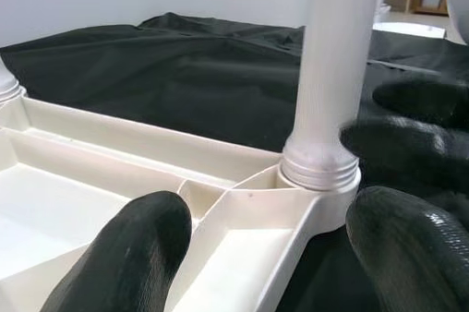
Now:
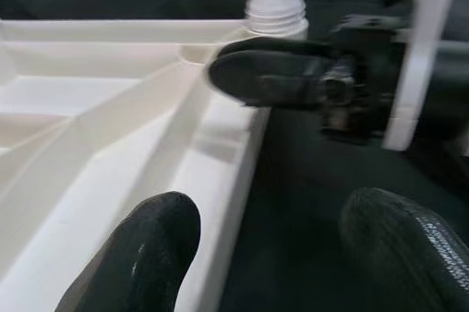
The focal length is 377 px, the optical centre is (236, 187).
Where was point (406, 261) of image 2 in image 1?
on the gripper
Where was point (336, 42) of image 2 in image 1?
moved
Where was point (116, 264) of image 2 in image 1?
on the gripper
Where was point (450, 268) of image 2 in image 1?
on the gripper
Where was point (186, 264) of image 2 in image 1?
on the gripper
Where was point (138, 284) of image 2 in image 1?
on the gripper
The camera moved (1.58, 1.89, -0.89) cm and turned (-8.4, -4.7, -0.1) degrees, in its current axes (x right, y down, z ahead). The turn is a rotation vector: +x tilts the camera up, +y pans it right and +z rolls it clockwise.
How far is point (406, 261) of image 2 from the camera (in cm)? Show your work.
Match in image 1: it moves with the camera, so can't triangulate
Estimated depth ≈ 7.0 cm
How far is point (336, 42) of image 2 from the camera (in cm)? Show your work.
Match in image 1: it moved, so can't triangulate
Estimated depth ≈ 17.8 cm
